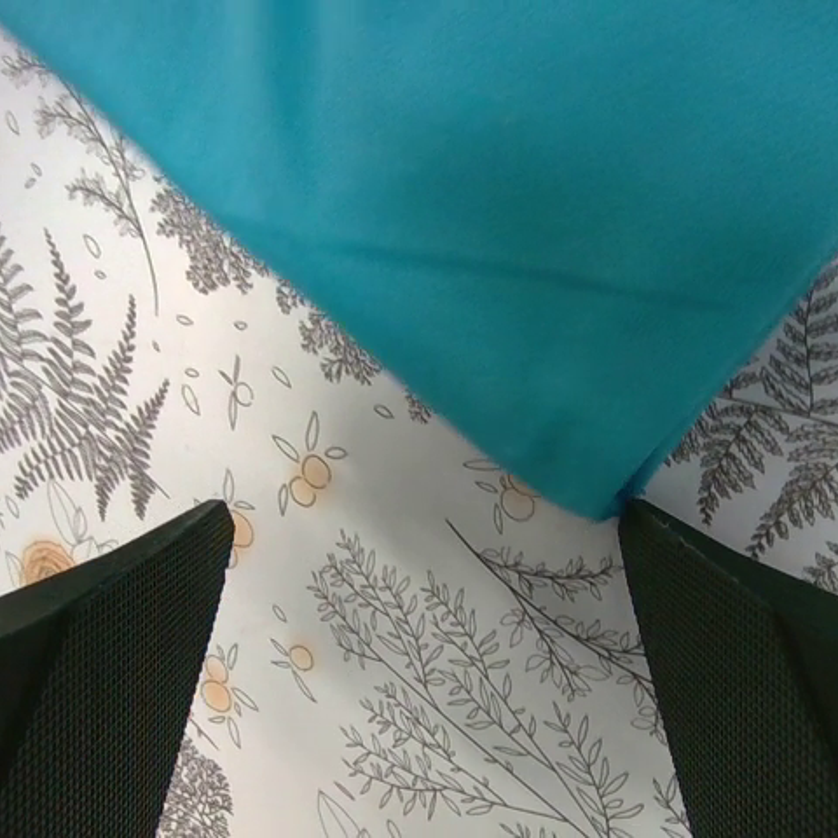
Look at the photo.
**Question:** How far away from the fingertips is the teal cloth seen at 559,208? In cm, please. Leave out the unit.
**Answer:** 7.1

